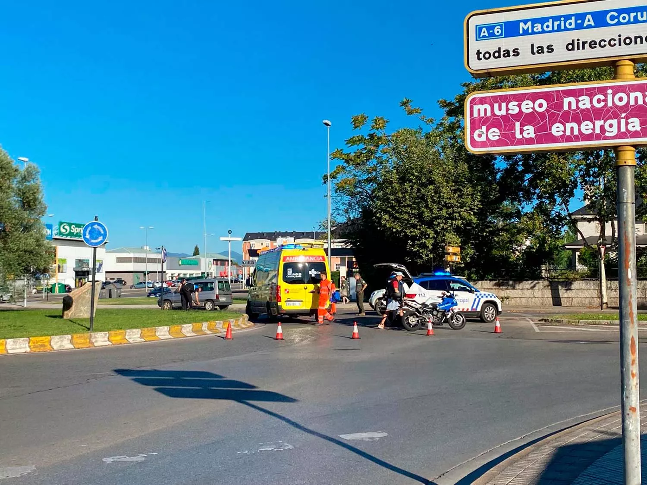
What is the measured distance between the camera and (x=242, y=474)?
17.5 ft

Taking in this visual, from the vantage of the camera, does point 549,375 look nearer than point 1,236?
Yes

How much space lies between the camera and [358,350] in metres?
14.0

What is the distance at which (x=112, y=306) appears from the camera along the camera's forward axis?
3559 cm

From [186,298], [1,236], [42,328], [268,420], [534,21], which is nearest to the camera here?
[534,21]

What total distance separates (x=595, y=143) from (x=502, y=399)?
17.3ft

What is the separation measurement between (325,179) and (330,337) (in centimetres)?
2166

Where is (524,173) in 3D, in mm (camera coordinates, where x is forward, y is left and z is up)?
(31688, -10076, 3434)

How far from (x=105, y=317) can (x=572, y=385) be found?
16054mm

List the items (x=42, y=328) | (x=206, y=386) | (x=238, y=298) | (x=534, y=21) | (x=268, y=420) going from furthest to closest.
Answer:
(x=238, y=298), (x=42, y=328), (x=206, y=386), (x=268, y=420), (x=534, y=21)

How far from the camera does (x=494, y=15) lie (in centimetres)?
442

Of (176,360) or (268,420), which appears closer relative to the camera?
(268,420)

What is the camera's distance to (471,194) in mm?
31391

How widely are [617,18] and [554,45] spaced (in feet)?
1.35

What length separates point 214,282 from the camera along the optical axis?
106 feet

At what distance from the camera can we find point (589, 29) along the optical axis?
4.25 metres

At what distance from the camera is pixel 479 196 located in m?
31.4

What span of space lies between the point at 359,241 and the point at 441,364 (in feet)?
84.0

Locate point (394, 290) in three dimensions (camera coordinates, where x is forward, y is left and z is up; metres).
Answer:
(19.08, -2.15, -1.44)

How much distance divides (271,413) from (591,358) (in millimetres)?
7441

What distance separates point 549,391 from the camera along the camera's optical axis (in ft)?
29.6

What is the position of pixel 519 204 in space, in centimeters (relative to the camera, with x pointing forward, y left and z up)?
(3203, -990, 190)

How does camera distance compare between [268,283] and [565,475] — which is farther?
[268,283]
